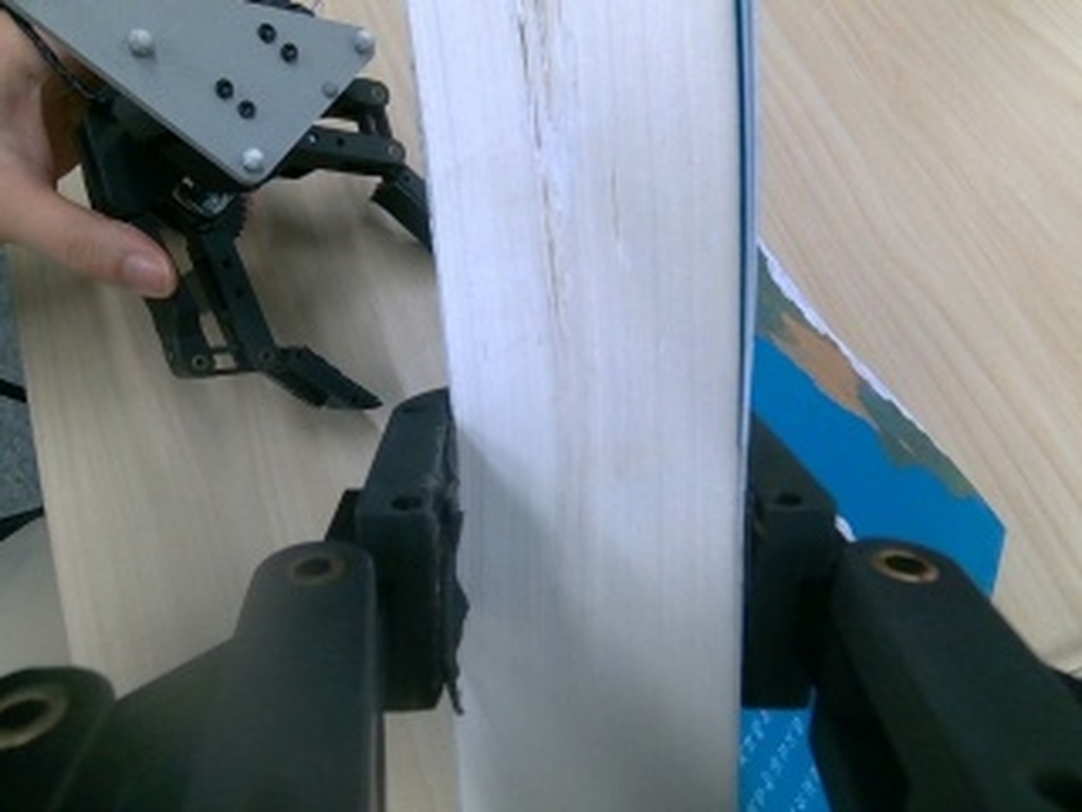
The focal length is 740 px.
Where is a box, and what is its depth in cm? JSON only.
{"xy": [590, 407], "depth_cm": 8.4}
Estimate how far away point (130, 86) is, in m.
0.174
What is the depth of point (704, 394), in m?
0.080
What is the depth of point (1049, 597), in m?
0.265
